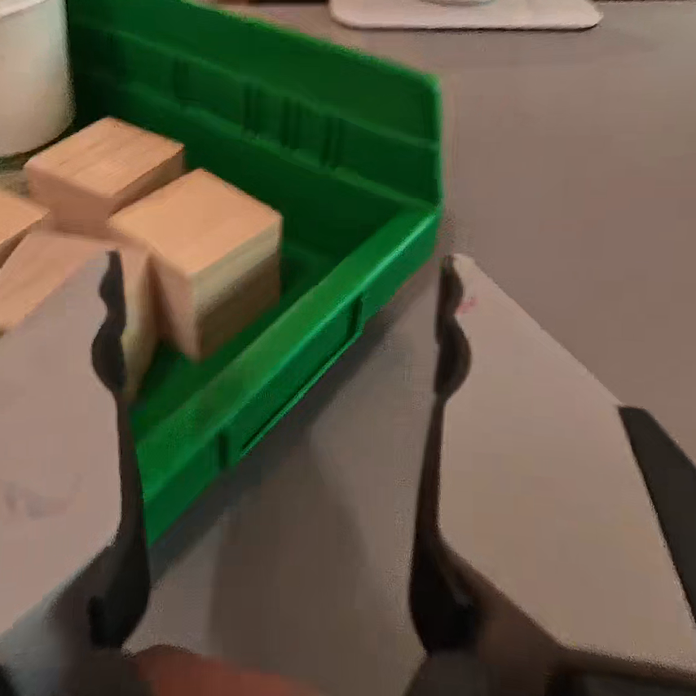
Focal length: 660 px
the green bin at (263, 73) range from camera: 11.4 inches
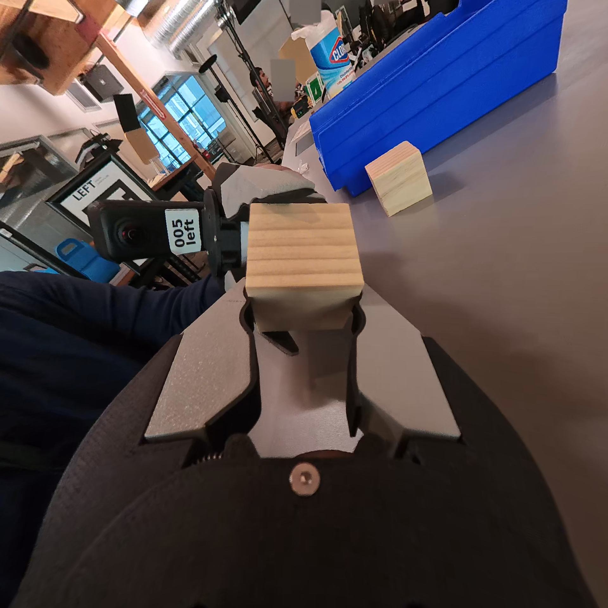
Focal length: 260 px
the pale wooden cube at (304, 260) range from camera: 4.5 inches
